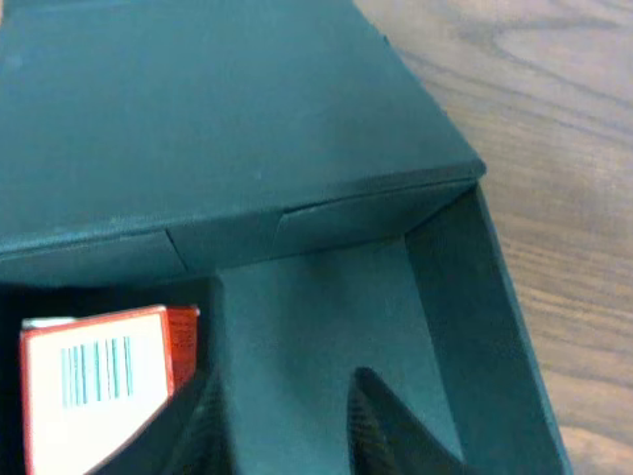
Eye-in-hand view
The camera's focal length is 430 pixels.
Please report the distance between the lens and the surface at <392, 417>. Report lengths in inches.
2.8
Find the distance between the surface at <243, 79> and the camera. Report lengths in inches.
7.3
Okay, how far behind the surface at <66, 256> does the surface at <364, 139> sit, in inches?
1.1
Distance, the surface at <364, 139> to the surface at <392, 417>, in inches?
4.7
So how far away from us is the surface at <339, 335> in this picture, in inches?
8.6
